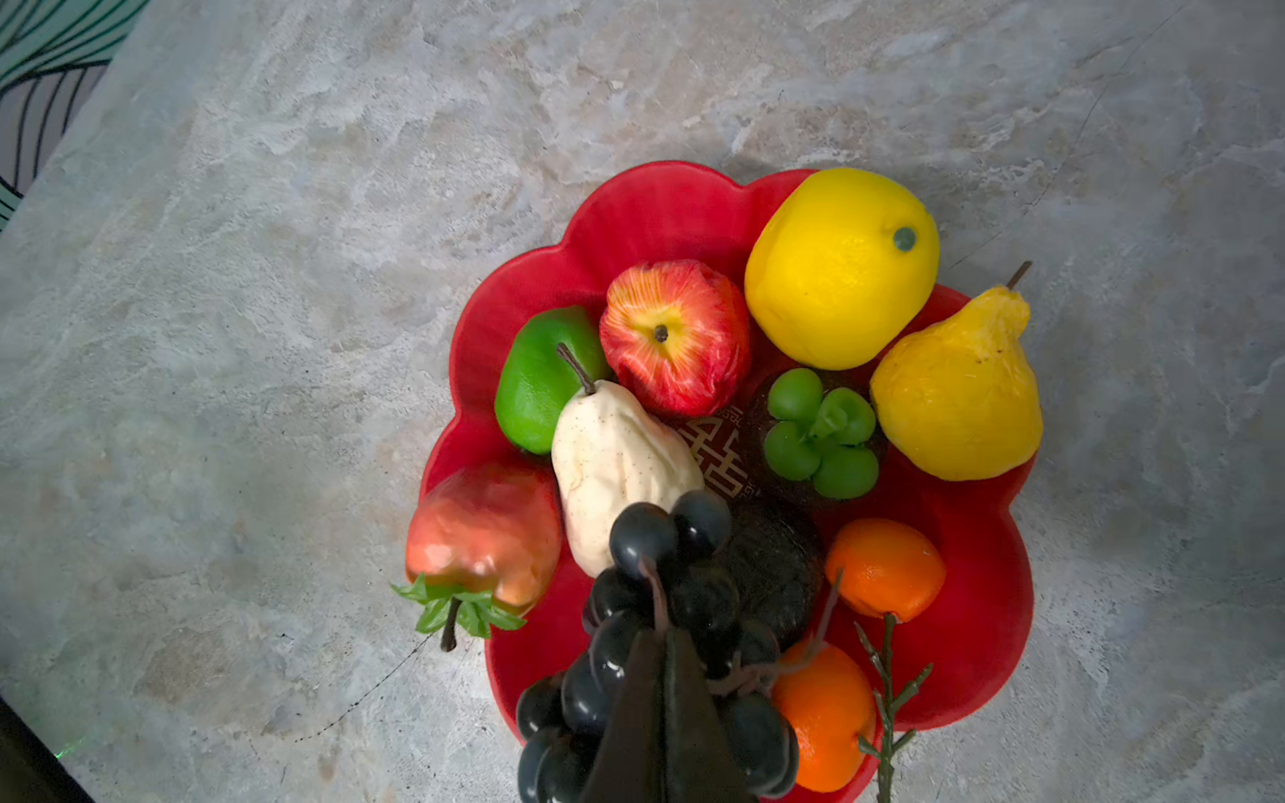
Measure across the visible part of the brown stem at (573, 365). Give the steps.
Real size ≈ 2.2 cm
Edges: (558, 343), (593, 393)
Size in the image = √((593 − 558)² + (393 − 343)²) = 61 px
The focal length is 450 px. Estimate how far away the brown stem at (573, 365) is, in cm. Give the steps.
Depth = focal length × real size / size in the image = 450 × 2.2 / 61 = 16.2 cm
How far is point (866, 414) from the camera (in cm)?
16.7
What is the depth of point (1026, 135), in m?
0.24
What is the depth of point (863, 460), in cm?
16.9
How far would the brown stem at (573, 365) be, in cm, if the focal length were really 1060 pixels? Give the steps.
Depth = focal length × real size / size in the image = 1060 × 2.2 / 61 = 38.2 cm
